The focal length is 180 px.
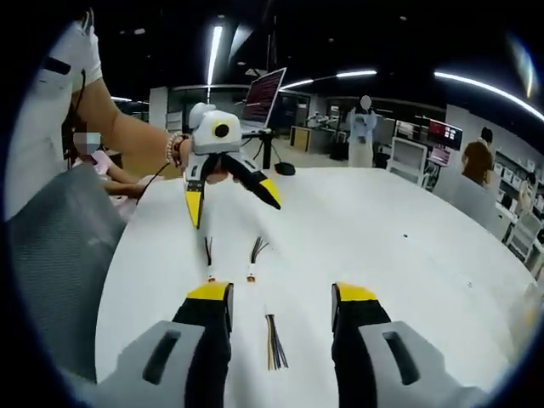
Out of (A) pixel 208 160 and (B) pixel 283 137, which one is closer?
(A) pixel 208 160

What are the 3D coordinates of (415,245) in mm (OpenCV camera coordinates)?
(302, 85, 307)

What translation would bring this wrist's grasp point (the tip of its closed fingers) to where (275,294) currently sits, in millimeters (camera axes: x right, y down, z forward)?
(-15, 56, 82)

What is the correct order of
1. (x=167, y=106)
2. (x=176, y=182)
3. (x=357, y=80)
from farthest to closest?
(x=167, y=106) → (x=357, y=80) → (x=176, y=182)

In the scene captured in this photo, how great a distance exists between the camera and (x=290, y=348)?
14.5cm

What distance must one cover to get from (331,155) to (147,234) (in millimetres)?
4730

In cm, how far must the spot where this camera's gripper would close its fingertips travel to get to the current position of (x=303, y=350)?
9.6

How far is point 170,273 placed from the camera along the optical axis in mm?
213

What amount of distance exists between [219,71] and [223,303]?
5977mm

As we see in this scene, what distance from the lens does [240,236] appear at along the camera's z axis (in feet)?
1.01

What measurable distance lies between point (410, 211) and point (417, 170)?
164.0 centimetres

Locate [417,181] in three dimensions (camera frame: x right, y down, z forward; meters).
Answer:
(1.585, -0.288, 1.587)

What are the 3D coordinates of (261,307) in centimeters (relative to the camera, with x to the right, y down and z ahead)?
(-2.0, 12.0, 19.0)

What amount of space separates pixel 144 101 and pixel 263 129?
6.66 m

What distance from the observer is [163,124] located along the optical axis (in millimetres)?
4619

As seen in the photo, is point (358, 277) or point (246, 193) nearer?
point (358, 277)

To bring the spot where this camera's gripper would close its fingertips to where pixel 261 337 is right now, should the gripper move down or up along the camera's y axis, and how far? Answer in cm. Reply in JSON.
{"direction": "down", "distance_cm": 8.4}

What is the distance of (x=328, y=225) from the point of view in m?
0.36

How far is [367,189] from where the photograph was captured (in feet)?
1.90

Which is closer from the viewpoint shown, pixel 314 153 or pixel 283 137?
pixel 314 153

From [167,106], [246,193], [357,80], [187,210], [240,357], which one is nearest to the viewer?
[240,357]

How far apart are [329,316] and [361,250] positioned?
0.507 feet

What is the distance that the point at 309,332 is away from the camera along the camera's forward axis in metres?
0.16

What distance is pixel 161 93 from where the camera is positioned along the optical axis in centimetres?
416.3

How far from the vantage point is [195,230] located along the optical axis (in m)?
0.31

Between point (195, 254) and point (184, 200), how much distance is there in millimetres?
208

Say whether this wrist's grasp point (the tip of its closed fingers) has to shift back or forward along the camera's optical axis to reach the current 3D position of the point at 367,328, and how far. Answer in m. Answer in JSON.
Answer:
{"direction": "back", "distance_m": 0.074}
